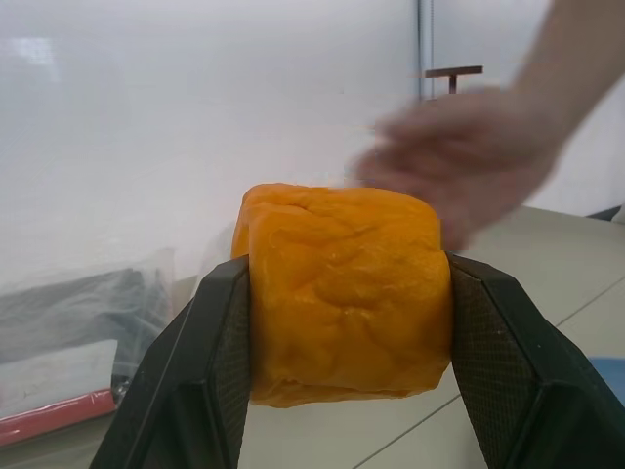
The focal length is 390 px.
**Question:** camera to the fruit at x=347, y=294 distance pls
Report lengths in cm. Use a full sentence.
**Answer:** The distance between the camera and the fruit at x=347, y=294 comes out to 8.1cm.

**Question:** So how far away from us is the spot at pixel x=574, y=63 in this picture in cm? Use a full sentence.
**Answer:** Measured from the camera, the spot at pixel x=574, y=63 is 19.0cm away.

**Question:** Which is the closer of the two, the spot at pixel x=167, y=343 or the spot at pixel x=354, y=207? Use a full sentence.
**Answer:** Comparing the spot at pixel x=167, y=343 and the spot at pixel x=354, y=207, the smaller distance from the camera belongs to the spot at pixel x=167, y=343.

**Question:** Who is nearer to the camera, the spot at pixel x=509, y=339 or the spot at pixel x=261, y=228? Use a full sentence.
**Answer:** In the depth comparison of the spot at pixel x=509, y=339 and the spot at pixel x=261, y=228, the closer one is the spot at pixel x=509, y=339.

